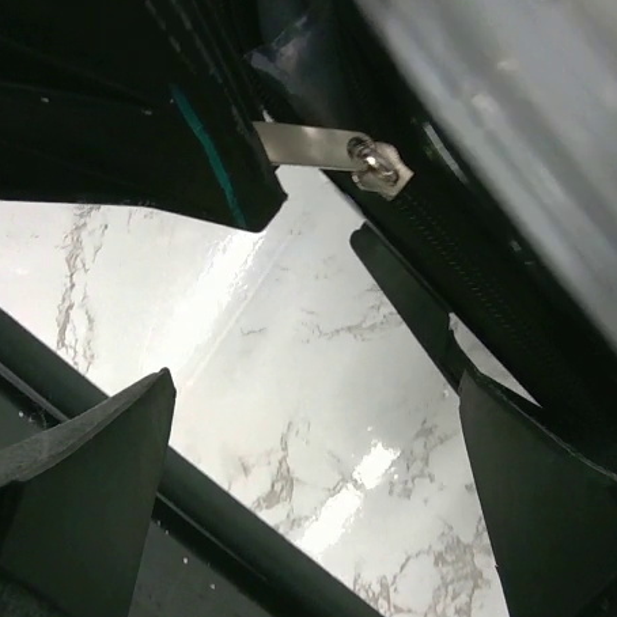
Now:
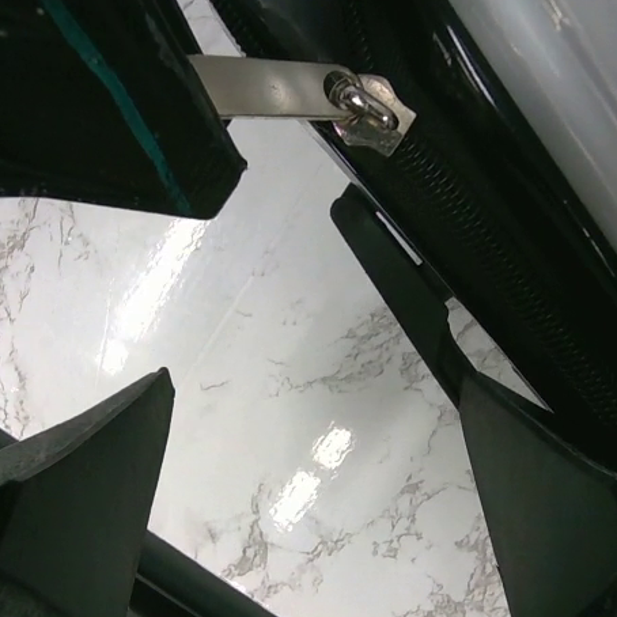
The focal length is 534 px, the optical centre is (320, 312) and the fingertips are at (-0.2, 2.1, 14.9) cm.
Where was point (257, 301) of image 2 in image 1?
[294, 256]
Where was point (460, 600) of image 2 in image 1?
[468, 542]
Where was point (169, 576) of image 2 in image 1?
[204, 507]
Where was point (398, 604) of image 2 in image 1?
[411, 543]
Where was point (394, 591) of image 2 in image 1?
[408, 531]
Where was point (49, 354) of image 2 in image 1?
[115, 301]
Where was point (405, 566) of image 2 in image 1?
[418, 506]
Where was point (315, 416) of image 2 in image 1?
[341, 362]
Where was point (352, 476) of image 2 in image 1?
[372, 418]
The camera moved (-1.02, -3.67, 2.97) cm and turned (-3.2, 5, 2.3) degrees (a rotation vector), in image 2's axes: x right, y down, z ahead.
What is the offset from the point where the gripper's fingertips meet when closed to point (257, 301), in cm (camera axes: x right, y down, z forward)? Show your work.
Same point in image 1: (294, 256)
Lens distortion: small
Corrected for the turn = (294, 256) rotated by (3.2, -5, -2.3) degrees = (244, 227)
Parallax in y = 227 - 301 = -74 px
Pixels from centre = 227 - 312 = -85 px
Depth = (focal length * move down - pixels from centre * move ahead) / parallax = (534 * (-3.67) - (-85) * 2.97) / (-74) = (-1959.78 - (-252.45)) / (-74) = -1707.33 / (-74) = 23.1 cm
Right of the camera = (x - centre x) * depth / focal length = (257 - 320) * 23.1 / 534 = -2.7 cm
Down from the camera = (y - centre y) * depth / focal length = (301 - 312) * 23.1 / 534 = -0.5 cm
From the fingertips = (right, down, depth) - fingertips = (-2.7, -0.5, 23.1) - (-0.2, 2.1, 14.9) = (-2.5, -2.6, 8.2) cm
If I closed now, would that point be between the fingertips? no
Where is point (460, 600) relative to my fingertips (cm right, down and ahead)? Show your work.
Same point in image 1: (468, 542)
Lens distortion: small
Corrected for the turn = (468, 542) rotated by (3.2, -5, -2.3) degrees = (424, 498)
Parallax in y = 498 - 600 = -102 px
Pixels from centre = 498 - 312 = 186 px
Depth = (focal length * move down - pixels from centre * move ahead) / parallax = (534 * (-3.67) - 186 * 2.97) / (-102) = (-1959.78 - 552.42) / (-102) = -2512.2 / (-102) = 24.6 cm
Right of the camera = (x - centre x) * depth / focal length = (460 - 320) * 24.6 / 534 = 6.4 cm
Down from the camera = (y - centre y) * depth / focal length = (600 - 312) * 24.6 / 534 = 13.3 cm
From the fingertips = (right, down, depth) - fingertips = (6.4, 13.3, 24.6) - (-0.2, 2.1, 14.9) = (6.6, 11.2, 9.7) cm
If I closed now, would that point be between the fingertips? no
